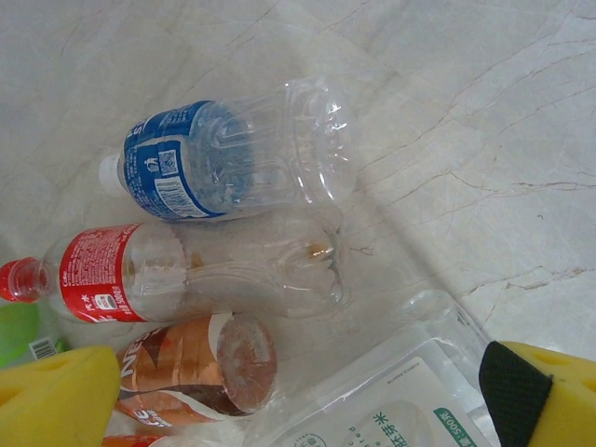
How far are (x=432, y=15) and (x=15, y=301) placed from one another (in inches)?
12.89

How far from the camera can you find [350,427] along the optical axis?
0.177 m

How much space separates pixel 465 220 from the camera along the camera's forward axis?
0.670 feet

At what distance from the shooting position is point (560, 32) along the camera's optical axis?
18.6cm

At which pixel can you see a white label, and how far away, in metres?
(400, 400), 0.169 metres

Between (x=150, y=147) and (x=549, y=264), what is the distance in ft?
0.723

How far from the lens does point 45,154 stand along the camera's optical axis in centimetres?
29.0

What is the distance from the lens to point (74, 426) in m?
0.076

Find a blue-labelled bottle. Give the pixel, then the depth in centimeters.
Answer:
[233,158], 17.2 centimeters

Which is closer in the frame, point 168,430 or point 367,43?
point 367,43

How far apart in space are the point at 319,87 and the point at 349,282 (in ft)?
0.387

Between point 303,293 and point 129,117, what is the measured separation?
18.6cm

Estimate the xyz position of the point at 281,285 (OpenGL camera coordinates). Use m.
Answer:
(-0.006, -0.030, -0.184)

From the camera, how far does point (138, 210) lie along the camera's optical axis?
26.7 centimetres

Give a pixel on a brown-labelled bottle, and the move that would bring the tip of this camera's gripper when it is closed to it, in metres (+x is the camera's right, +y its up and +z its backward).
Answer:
[204, 367], offset (-0.047, -0.038, -0.094)

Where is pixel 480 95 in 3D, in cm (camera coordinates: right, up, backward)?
(10.2, 7.1, -19.8)

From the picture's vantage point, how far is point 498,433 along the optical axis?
0.285ft

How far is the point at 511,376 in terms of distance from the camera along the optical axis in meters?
0.081

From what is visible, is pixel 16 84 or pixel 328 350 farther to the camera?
pixel 16 84

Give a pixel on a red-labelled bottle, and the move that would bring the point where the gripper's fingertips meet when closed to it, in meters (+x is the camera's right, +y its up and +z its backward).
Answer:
[186, 274], offset (-0.062, 0.007, -0.113)

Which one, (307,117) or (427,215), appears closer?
(307,117)
